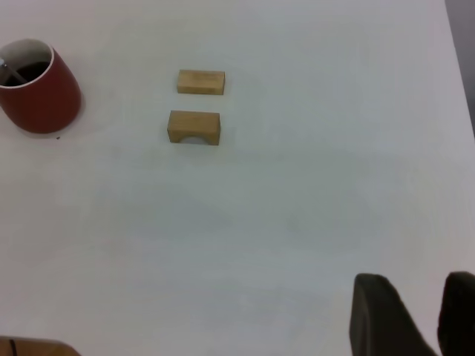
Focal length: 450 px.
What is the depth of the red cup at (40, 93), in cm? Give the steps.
Actual size ≈ 11.0 cm
Edges: (40, 41), (40, 133)
Apparent size = 133 − 41 = 92 px
Depth = focal length × actual size / apparent size = 450 × 11.0 / 92 = 53.8 cm
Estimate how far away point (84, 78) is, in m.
0.63
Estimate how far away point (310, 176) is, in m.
0.55
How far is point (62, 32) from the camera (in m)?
0.67
